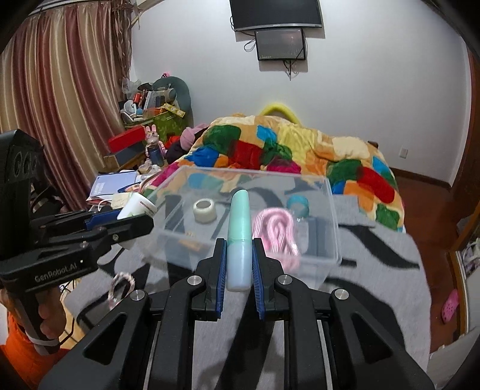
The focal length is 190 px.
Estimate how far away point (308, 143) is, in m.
0.74
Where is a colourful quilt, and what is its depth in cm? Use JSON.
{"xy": [247, 142], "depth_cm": 71.8}
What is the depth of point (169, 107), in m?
1.53
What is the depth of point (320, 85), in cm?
121.4
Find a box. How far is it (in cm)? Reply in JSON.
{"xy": [177, 240], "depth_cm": 19.4}
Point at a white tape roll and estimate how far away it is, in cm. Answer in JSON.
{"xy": [204, 207], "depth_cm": 31.4}
